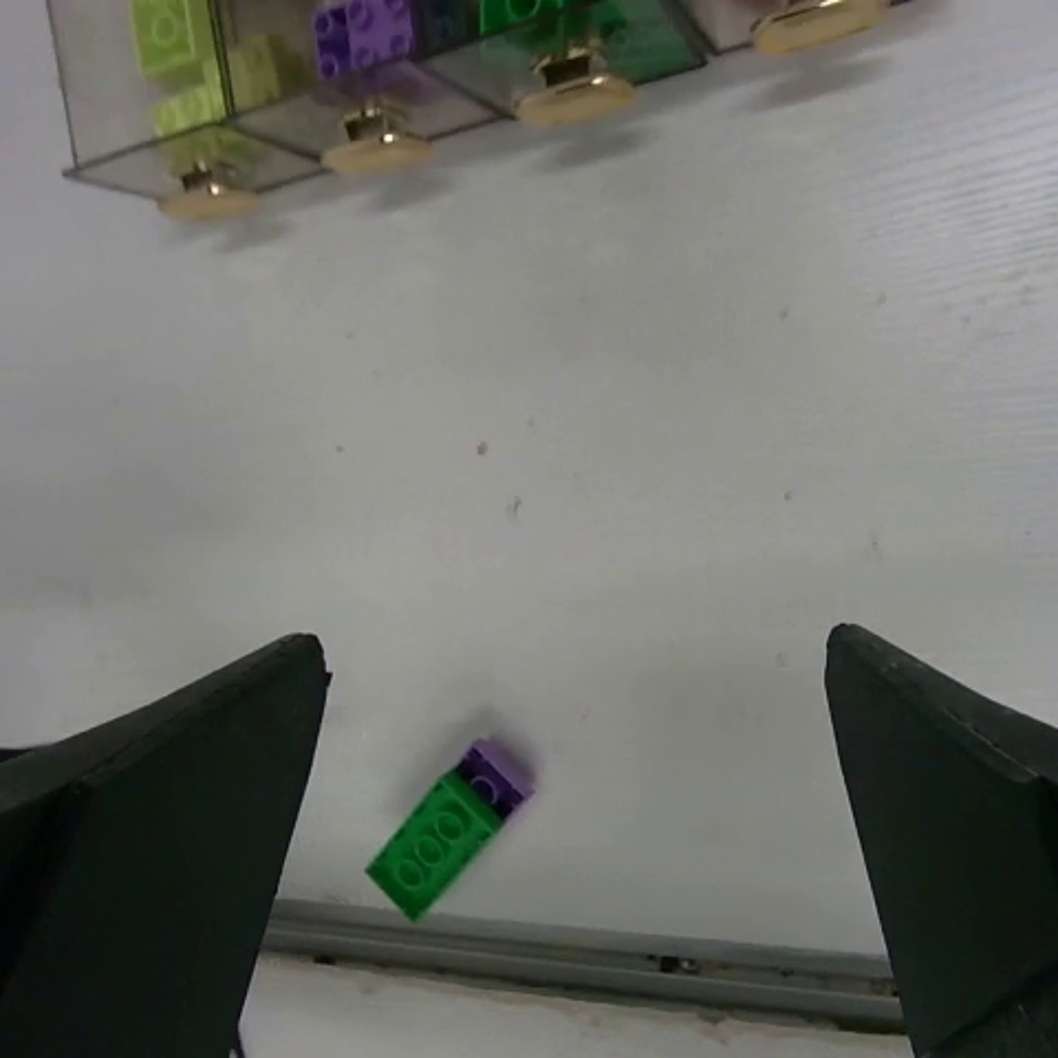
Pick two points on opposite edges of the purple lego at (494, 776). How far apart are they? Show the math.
Actual span ≈ 3.0 cm
Edge pixels: (468, 750), (521, 803)
Apparent span = √((521 - 468)² + (803 - 750)²) = 75 px
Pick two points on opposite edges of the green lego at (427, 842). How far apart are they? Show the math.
Actual span ≈ 3.1 cm
Edge pixels: (405, 822), (461, 872)
Apparent span = √((461 - 405)² + (872 - 822)²) = 75 px
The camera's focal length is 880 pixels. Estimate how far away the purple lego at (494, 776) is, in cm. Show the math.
Distance = focal length × actual span / apparent span = 880 × 3.0 / 75 = 35.2 cm
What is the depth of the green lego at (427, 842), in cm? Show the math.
Distance = focal length × actual span / apparent span = 880 × 3.1 / 75 = 36.4 cm
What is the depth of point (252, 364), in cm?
39.0
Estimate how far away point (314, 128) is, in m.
0.317
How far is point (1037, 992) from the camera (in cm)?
7.7
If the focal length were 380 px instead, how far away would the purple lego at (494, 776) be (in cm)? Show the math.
Distance = focal length × actual span / apparent span = 380 × 3.0 / 75 = 15.2 cm
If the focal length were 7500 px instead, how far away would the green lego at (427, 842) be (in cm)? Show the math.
Distance = focal length × actual span / apparent span = 7500 × 3.1 / 75 = 310.0 cm
